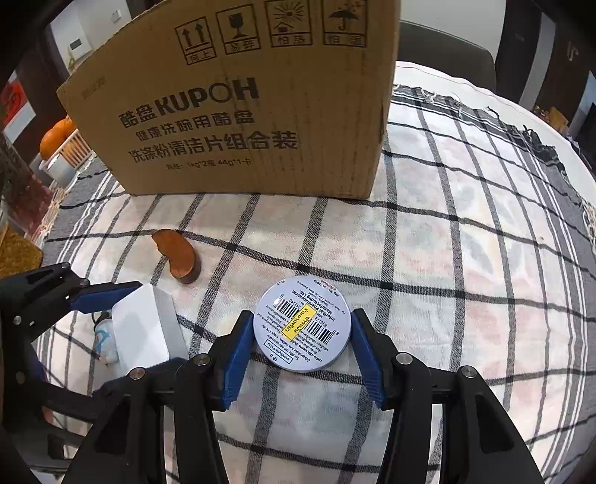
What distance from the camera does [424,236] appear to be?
0.14 meters

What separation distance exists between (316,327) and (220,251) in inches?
3.43

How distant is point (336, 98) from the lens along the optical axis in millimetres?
87

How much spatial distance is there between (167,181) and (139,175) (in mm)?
30

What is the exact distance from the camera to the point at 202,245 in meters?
0.16

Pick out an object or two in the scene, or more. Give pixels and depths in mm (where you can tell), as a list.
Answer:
- round silver tin (302, 324): 107 mm
- checked tablecloth (447, 260): 134 mm
- white basket (76, 149)
- tall cardboard box (242, 111): 100 mm

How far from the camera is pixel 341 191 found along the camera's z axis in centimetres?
15.1

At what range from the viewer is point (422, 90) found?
241 millimetres

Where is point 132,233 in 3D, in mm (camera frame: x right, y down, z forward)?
(-157, -21, 170)

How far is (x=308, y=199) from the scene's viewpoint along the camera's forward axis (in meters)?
0.16

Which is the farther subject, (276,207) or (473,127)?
(473,127)

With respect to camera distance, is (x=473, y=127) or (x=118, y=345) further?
(x=473, y=127)

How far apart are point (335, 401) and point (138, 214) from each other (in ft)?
0.74

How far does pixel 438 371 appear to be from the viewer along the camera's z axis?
2.67 inches

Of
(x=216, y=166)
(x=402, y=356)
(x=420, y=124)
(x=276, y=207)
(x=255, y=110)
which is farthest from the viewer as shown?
(x=420, y=124)

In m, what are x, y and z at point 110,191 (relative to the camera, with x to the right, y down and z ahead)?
(-0.243, -0.082, 0.207)

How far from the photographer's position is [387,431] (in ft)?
0.31

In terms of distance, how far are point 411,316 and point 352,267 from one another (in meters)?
0.05
